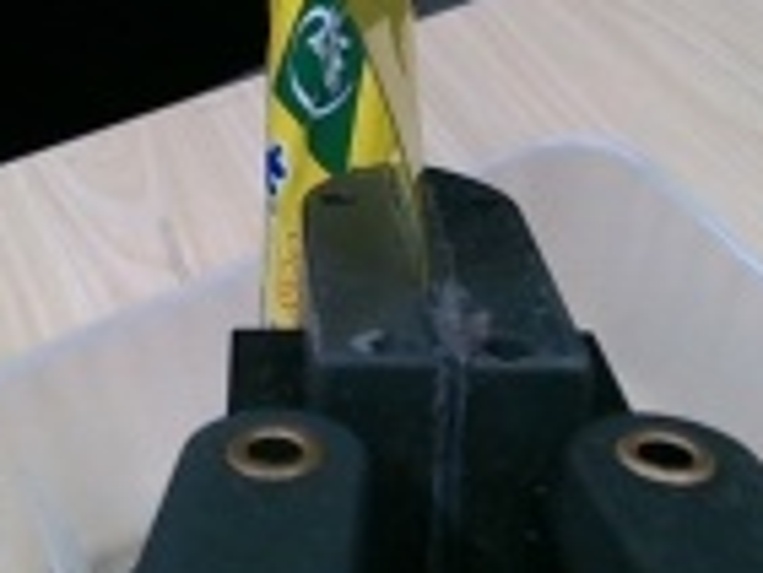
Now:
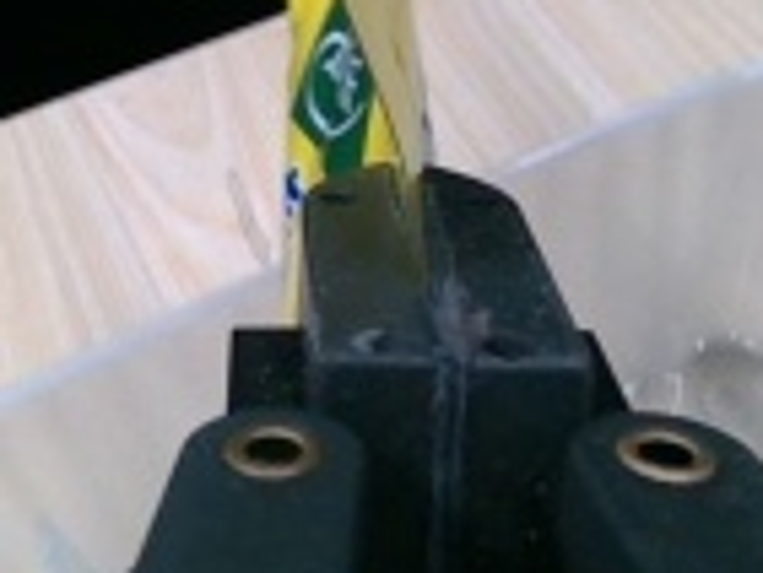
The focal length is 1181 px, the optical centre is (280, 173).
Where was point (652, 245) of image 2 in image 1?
hidden
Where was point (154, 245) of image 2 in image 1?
[99, 279]
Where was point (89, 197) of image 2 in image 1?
[43, 239]
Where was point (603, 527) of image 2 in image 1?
on the gripper
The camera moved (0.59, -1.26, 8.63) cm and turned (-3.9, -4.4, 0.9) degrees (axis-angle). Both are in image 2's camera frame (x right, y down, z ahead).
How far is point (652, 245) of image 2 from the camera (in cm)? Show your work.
In image 1: hidden, so can't triangulate
Depth by eye ≈ 28.3 cm
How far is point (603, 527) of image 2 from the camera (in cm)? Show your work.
In image 1: it moves with the camera, so can't triangulate
Depth by eye ≈ 6.5 cm
